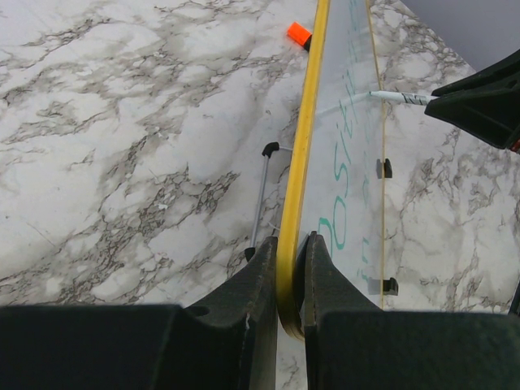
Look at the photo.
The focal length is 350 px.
In an unaltered print of this photo, which half, right or left, should you tell a friend to check for the white marker near (396, 97)?

Right

If you kept only the pixel columns with index above width / 2, would the part of the whiteboard near (339, 191) still be visible?

Yes

Gripper shoves the white marker near (396, 97) sideways, camera view: which way does it go, right or left?

Right

